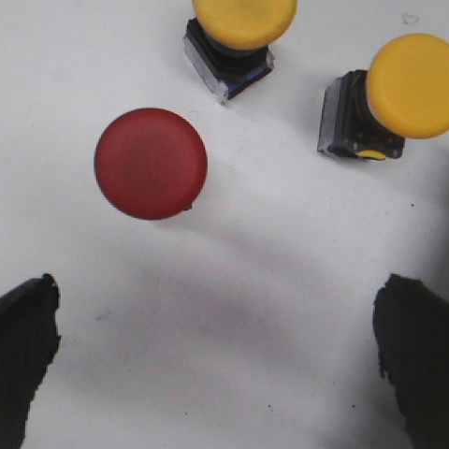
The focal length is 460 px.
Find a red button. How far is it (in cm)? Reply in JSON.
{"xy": [151, 164], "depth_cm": 15.4}
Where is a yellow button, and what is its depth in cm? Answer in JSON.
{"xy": [419, 83], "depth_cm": 16.7}
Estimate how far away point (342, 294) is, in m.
0.234
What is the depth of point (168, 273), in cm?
22.7
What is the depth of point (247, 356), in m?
0.228
